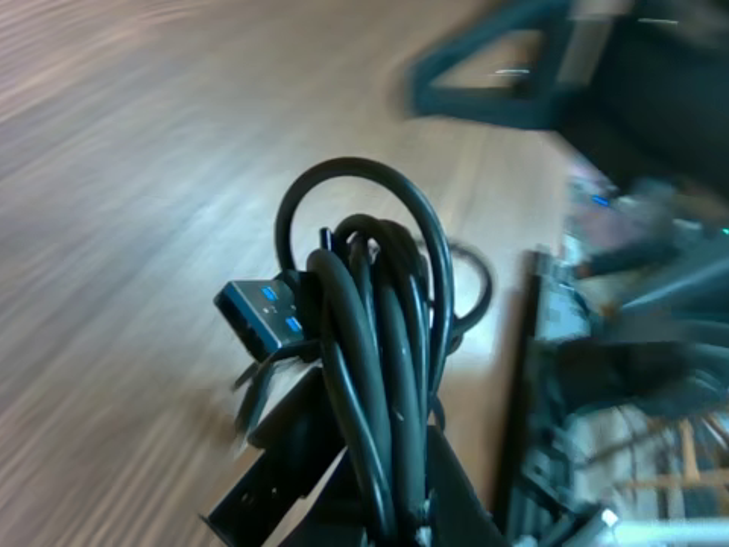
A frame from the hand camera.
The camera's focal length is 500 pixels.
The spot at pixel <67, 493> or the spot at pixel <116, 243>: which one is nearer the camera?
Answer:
the spot at pixel <67, 493>
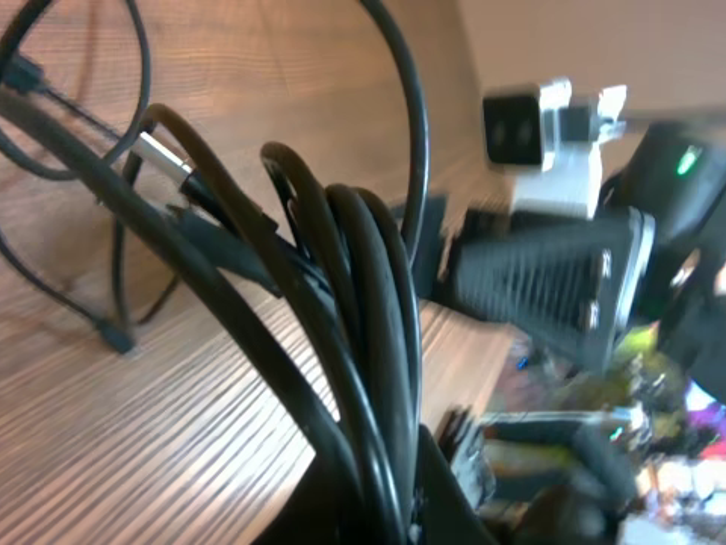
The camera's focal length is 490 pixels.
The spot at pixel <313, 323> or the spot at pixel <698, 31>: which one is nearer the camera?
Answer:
the spot at pixel <313, 323>
